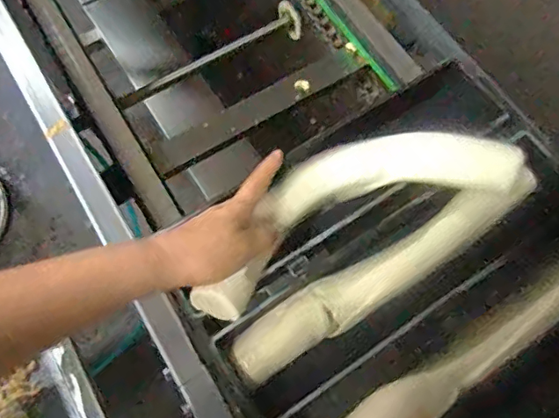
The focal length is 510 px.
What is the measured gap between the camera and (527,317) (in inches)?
18.47

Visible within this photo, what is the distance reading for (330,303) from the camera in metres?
0.473

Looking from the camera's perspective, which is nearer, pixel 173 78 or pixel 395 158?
pixel 395 158

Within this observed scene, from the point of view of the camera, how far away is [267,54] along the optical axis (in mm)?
797

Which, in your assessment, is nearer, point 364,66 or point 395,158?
point 395,158

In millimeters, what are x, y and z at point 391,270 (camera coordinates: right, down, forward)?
(106, 59, 487)

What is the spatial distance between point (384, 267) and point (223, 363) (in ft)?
0.571

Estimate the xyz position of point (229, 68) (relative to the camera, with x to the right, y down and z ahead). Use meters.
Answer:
(-0.077, -0.217, 0.793)

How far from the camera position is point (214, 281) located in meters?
0.419

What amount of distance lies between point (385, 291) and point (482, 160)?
5.98 inches

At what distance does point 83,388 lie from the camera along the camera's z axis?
664 mm

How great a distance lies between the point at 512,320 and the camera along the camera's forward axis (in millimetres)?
470

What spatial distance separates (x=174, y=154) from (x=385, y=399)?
0.363 meters

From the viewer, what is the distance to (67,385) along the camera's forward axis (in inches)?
26.04

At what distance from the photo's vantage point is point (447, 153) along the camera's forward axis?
0.481 metres

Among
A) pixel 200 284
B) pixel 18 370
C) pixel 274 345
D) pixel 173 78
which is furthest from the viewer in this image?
pixel 173 78

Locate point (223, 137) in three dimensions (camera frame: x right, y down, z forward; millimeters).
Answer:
(-69, -89, 636)

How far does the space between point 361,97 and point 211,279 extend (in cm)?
37.8

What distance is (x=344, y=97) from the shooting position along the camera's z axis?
684mm

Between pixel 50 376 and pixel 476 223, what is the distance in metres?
0.551

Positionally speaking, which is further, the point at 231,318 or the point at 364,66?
the point at 364,66

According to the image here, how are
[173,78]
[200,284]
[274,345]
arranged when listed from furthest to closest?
[173,78], [274,345], [200,284]

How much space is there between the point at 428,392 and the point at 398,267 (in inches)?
4.48
